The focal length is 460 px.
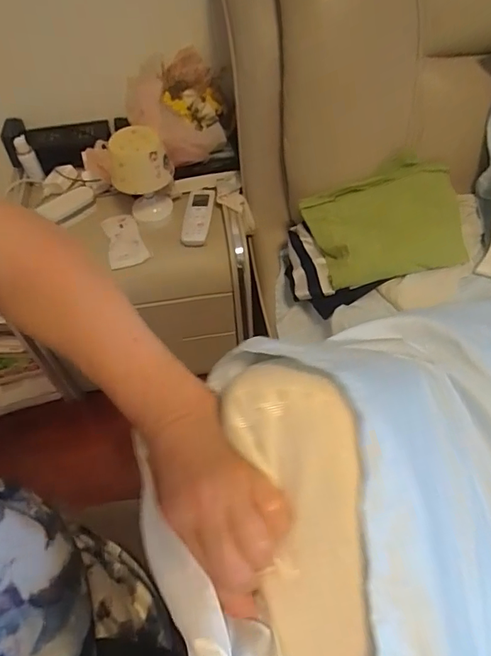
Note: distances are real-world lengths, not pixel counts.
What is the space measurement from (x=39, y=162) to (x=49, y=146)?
4.6 centimetres

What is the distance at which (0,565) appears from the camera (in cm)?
25.5

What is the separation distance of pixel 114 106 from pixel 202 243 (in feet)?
1.434

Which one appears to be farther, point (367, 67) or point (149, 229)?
point (367, 67)

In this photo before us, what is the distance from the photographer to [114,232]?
0.918 metres

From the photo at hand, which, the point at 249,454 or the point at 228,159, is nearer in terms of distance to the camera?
the point at 249,454

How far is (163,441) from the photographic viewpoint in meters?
0.326

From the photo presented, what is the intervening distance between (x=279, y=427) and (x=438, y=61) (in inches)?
29.87

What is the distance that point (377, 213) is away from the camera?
821 mm

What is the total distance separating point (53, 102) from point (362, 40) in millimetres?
738

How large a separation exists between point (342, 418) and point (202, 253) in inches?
27.34

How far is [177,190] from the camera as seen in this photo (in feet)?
3.126

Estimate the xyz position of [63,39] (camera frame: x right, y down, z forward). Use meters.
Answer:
(-0.313, -0.497, 0.794)

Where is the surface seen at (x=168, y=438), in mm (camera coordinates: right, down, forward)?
(-54, 78, 327)

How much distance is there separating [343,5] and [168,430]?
102.1cm

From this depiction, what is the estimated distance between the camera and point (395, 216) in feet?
2.696

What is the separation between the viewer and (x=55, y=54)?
2.777 ft

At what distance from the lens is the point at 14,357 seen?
1.169 meters

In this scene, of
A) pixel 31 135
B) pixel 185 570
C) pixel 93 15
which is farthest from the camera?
pixel 31 135

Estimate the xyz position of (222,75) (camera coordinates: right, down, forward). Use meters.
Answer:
(-0.050, -0.561, 1.027)

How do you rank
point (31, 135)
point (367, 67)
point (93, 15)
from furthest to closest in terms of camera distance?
1. point (367, 67)
2. point (31, 135)
3. point (93, 15)

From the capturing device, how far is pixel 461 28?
46.53 inches

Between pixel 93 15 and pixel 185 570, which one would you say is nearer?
pixel 185 570
